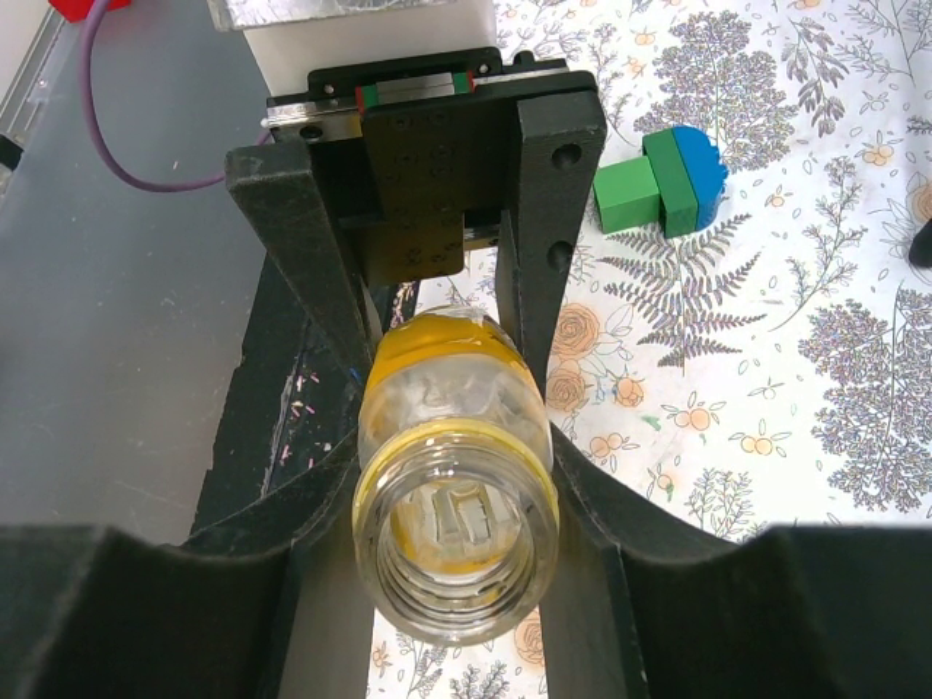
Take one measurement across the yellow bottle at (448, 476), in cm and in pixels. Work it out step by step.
True size ~ 3.3 cm
Endpoints: (361, 476), (549, 476)
Size in the image = 549 - 361 = 188 px
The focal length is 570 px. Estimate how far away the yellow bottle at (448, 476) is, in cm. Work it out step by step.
Depth = focal length * true size / size in the image = 570 * 3.3 / 188 = 10.0 cm
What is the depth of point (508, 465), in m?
0.100
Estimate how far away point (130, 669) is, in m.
0.038
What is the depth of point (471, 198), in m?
0.179
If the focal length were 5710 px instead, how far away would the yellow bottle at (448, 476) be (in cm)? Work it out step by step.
Depth = focal length * true size / size in the image = 5710 * 3.3 / 188 = 100.2 cm
